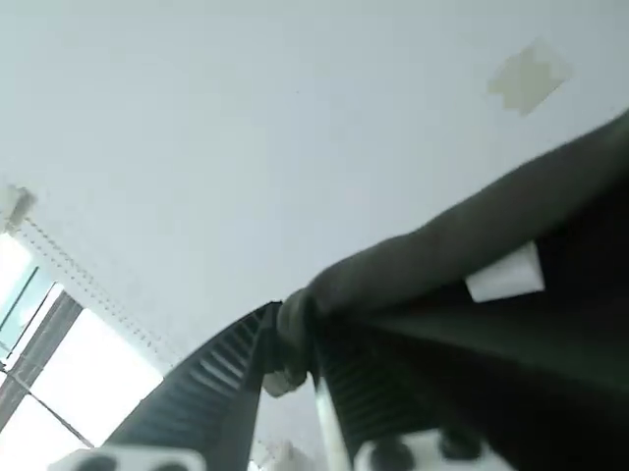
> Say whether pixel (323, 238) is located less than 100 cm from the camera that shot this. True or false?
True
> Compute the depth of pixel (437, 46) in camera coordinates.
51.9 cm
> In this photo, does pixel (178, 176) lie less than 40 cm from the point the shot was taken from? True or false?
False
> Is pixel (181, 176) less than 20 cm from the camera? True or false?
False
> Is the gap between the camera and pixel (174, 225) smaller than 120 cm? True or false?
True
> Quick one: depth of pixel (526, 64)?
51.6 cm
